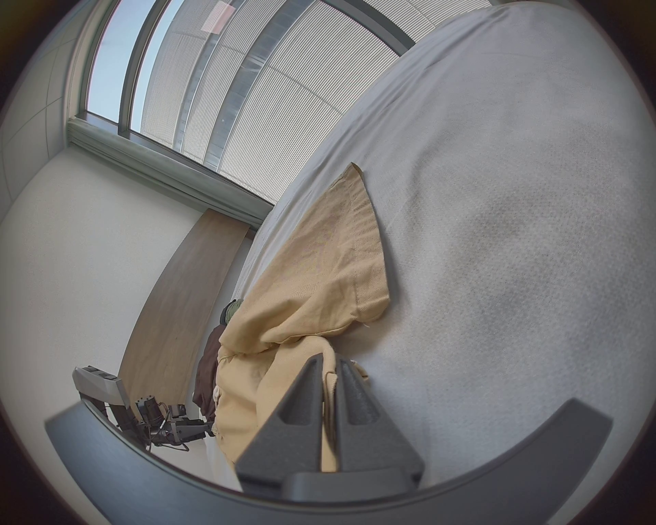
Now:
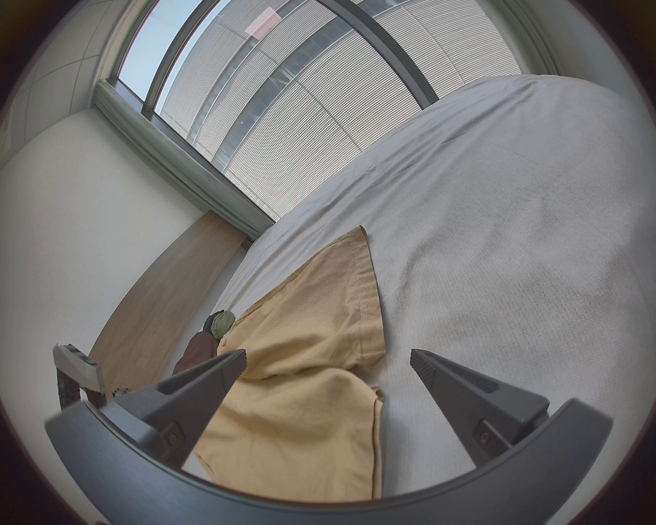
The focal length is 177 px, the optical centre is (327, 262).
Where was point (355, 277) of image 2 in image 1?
[350, 215]
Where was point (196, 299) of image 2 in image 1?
[211, 297]
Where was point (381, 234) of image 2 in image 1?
[376, 163]
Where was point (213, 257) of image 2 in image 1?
[220, 253]
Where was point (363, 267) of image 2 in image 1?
[358, 203]
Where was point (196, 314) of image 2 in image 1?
[214, 312]
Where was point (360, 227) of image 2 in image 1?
[351, 164]
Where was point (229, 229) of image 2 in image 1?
[231, 223]
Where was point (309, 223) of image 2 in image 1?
[303, 189]
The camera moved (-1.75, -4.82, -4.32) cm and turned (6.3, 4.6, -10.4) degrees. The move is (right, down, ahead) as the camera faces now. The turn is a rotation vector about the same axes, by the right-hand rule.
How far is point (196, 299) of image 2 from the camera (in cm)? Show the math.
Same point in image 1: (211, 297)
Lens distortion: too large to triangulate
Depth ≈ 93.3 cm
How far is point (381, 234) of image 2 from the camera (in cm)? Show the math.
Same point in image 1: (376, 163)
Lens distortion: too large to triangulate
Depth ≈ 26.4 cm
